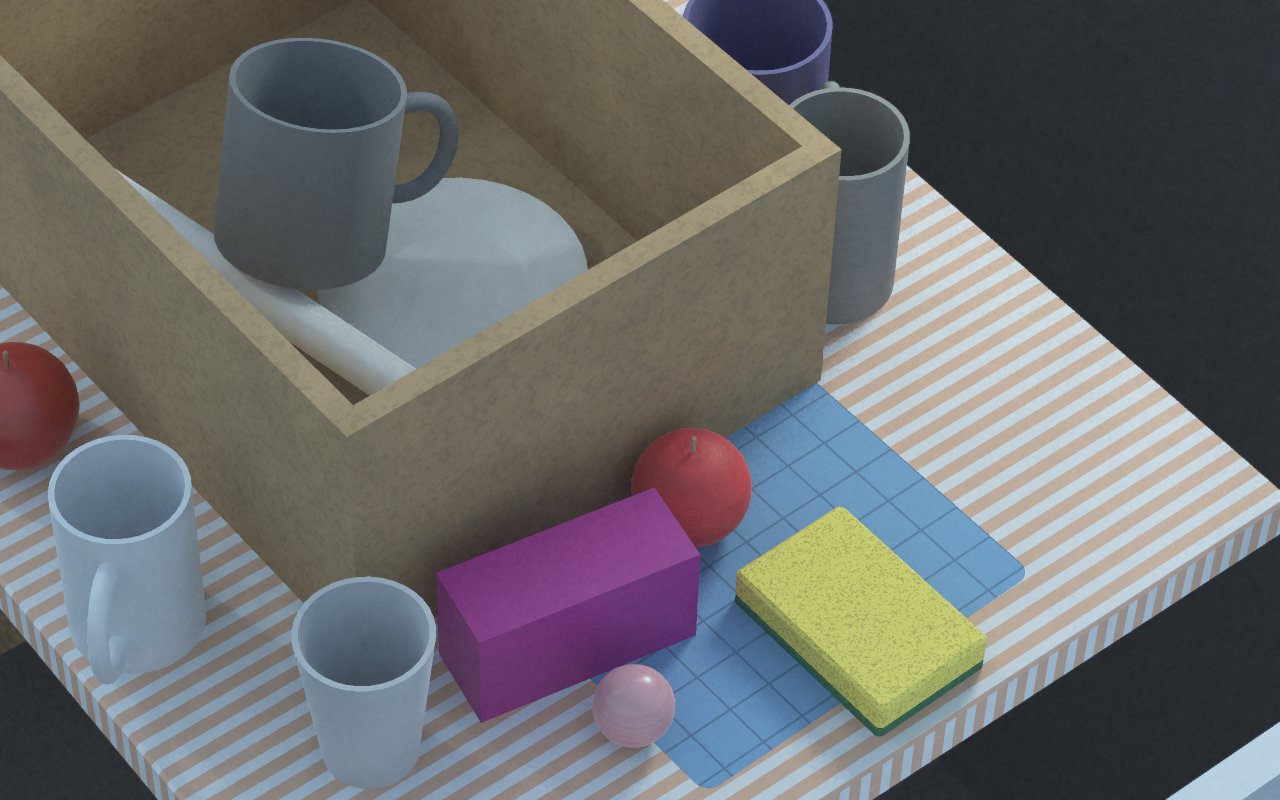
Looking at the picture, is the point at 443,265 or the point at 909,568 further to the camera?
the point at 443,265

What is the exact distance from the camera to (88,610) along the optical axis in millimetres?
1657

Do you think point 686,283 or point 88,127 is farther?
point 88,127

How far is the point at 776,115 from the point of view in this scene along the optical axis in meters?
1.756

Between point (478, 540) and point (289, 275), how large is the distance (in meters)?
0.180

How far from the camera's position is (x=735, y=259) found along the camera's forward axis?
173.8 centimetres

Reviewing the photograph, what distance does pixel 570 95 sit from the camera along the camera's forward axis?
75.15 inches

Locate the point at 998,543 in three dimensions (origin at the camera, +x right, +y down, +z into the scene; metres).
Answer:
(0.181, 0.073, 1.797)

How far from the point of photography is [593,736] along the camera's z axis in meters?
1.713

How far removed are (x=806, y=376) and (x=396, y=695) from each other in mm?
338

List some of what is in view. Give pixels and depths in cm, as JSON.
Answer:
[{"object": "mug", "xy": [134, 578], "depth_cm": 167.7}]

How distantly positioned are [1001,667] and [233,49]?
58.6cm

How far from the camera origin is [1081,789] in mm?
2678

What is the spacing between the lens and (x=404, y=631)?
1.671 meters

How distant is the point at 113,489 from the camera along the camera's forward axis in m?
1.725

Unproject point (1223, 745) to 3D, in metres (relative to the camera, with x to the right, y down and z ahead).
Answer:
(0.408, 0.241, 2.481)

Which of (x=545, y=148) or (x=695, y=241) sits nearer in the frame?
(x=695, y=241)

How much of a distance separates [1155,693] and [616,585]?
920 millimetres
